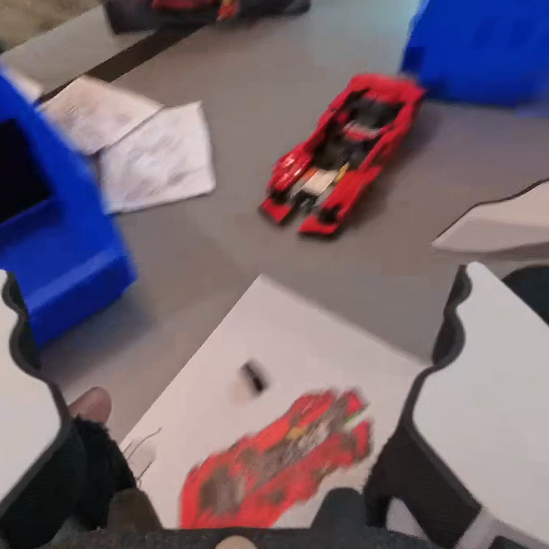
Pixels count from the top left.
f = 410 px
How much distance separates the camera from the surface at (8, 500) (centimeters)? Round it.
6 cm
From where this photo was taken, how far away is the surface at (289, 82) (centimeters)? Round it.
44 cm
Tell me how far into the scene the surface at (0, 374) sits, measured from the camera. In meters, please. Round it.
0.08 m
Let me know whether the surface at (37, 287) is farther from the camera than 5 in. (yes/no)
Yes
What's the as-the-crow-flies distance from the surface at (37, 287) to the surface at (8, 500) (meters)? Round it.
0.27 m
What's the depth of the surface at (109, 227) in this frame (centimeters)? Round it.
23 cm
